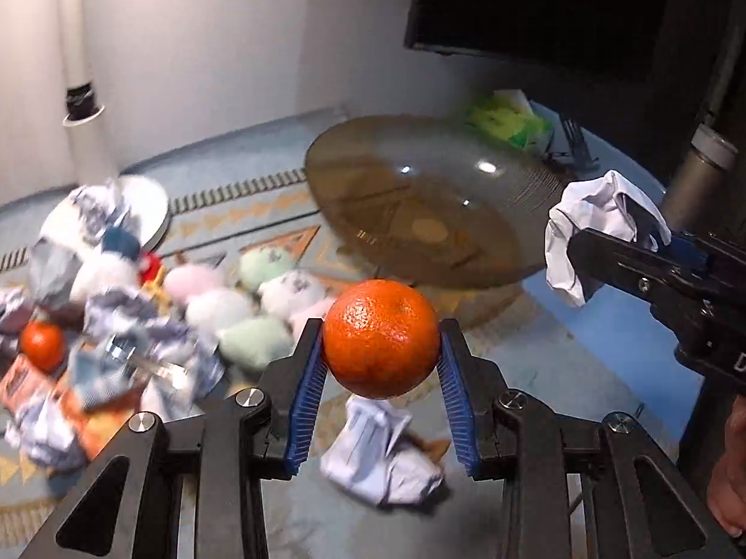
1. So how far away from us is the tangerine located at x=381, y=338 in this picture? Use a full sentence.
The distance between the lens and the tangerine located at x=381, y=338 is 10.0 centimeters.
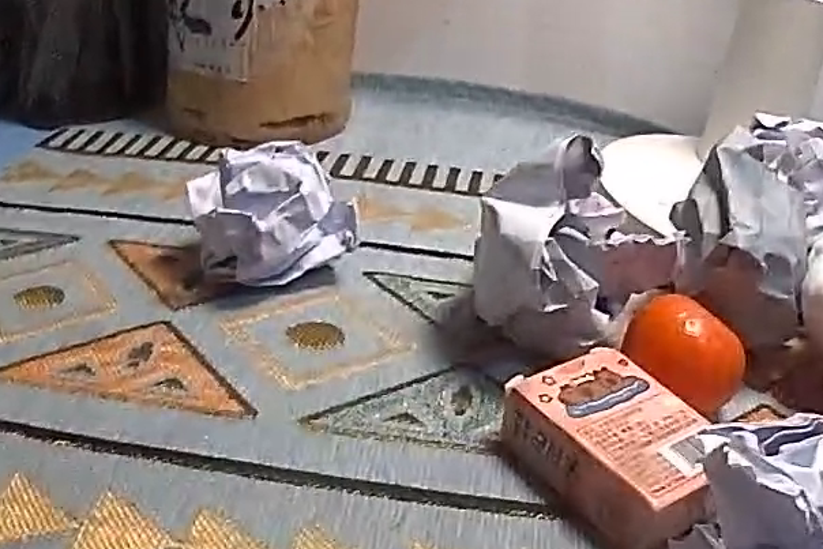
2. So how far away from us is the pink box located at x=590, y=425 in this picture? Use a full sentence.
The distance between the lens and the pink box located at x=590, y=425 is 21.6 centimeters.
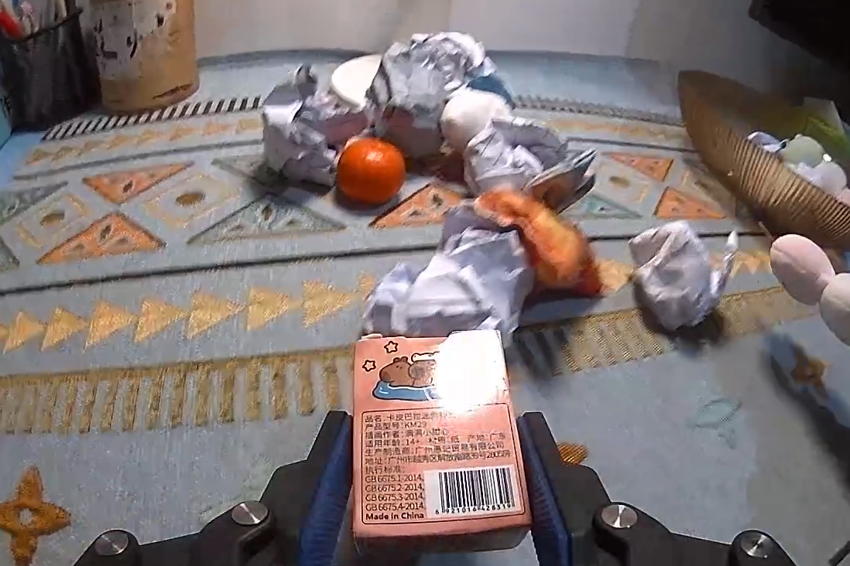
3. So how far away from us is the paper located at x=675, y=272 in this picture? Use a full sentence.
The distance between the lens and the paper located at x=675, y=272 is 22.2 centimeters.
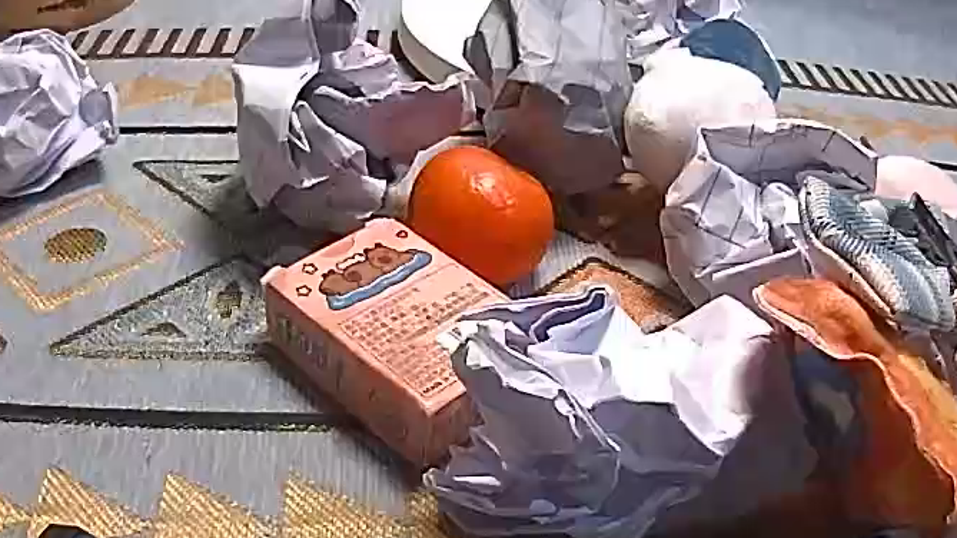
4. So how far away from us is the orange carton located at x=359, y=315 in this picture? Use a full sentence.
The distance between the lens and the orange carton located at x=359, y=315 is 19.5 centimeters.
